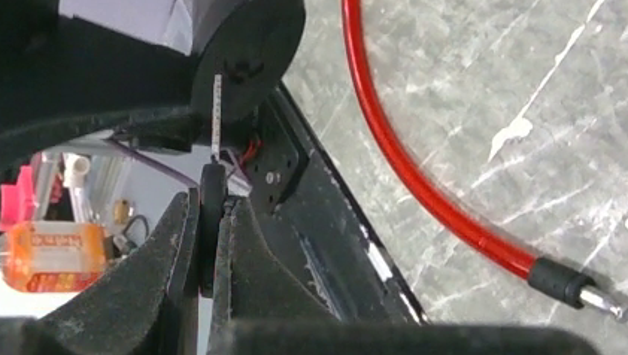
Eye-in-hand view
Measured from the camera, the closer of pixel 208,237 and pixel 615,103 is pixel 208,237.
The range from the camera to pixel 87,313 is 8 centimeters.
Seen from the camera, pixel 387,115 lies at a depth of 46 centimeters.
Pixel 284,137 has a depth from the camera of 56 centimeters.
